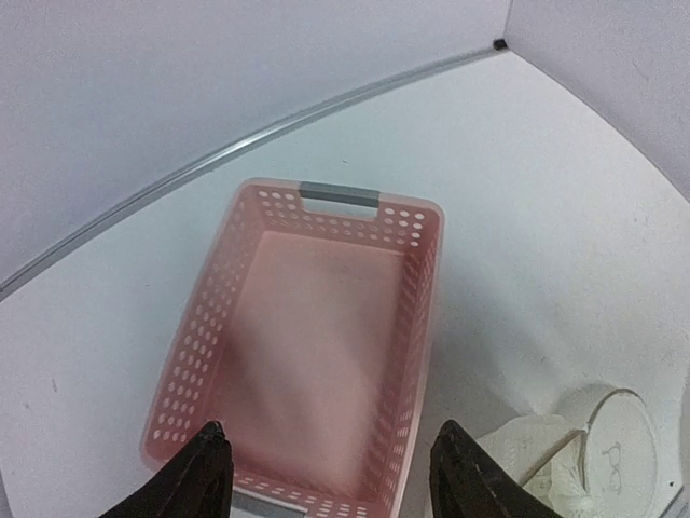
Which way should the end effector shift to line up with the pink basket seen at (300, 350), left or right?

left

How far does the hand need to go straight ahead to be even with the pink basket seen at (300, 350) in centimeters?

22.4cm

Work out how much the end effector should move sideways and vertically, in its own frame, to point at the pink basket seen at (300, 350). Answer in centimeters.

left 3.5cm, down 15.6cm

